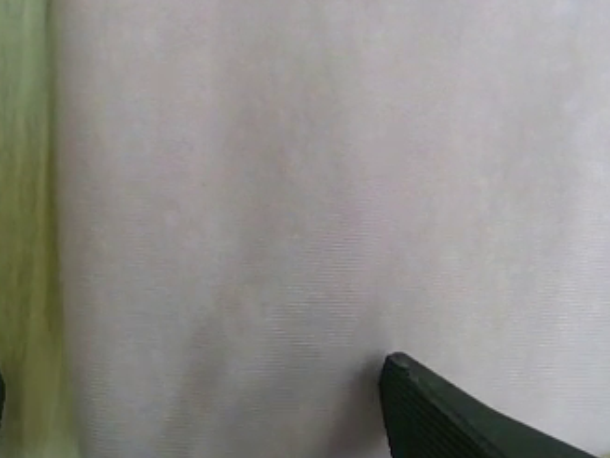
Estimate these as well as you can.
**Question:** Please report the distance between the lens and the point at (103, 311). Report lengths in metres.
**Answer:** Maybe 0.148 metres.

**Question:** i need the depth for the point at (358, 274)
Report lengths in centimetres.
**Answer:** I'd say 16.2 centimetres.

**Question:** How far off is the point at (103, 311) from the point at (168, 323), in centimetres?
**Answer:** approx 1.4 centimetres

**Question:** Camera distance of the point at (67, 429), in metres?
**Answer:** I'd say 0.158 metres.

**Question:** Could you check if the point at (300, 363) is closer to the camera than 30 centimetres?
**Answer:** yes

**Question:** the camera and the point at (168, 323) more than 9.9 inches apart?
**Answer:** no

